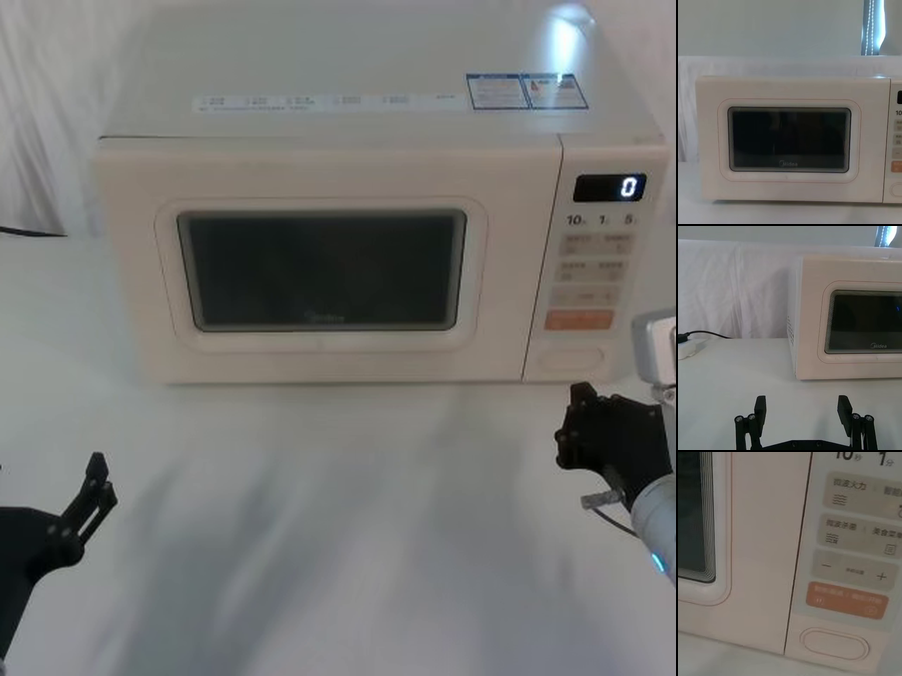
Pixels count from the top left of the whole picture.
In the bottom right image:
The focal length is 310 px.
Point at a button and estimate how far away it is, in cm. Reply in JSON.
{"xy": [835, 644], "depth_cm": 25.6}
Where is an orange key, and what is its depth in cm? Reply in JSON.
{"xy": [847, 600], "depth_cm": 23.1}
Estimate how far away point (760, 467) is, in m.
0.192
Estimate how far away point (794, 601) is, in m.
0.241
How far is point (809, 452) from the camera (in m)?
0.181
